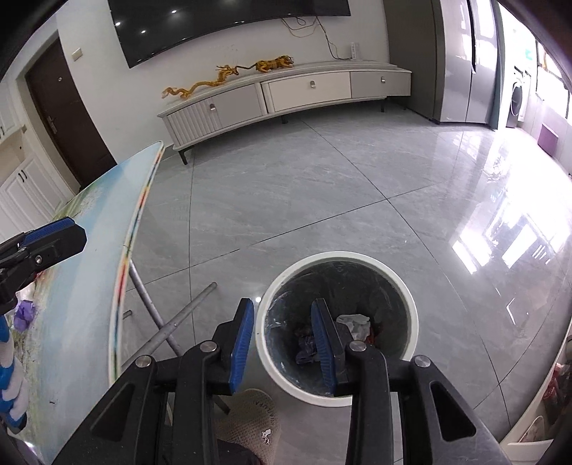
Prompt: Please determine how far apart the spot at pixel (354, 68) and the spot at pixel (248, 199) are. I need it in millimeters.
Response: 1186

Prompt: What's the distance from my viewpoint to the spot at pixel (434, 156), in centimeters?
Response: 93.7

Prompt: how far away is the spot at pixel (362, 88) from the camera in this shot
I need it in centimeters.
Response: 116.7

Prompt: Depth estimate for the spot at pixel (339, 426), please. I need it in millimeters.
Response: 387

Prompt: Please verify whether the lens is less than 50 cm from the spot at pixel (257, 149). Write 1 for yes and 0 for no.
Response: 0

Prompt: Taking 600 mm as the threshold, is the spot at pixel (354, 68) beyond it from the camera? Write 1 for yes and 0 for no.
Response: 1

